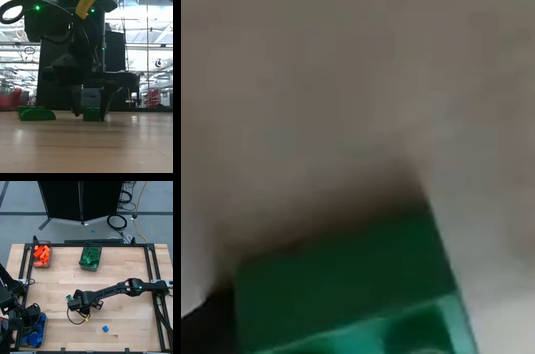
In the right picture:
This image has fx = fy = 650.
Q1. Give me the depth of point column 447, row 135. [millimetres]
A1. It's 91 mm away.

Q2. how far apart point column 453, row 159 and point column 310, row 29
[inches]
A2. It's about 1.1 in.

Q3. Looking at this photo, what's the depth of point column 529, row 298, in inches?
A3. Roughly 4.5 in.

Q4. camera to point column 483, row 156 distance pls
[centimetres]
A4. Its depth is about 9.4 cm.

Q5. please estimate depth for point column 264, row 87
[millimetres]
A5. Roughly 82 mm from the viewpoint.

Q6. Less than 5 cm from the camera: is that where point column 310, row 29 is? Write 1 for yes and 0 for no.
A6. 0

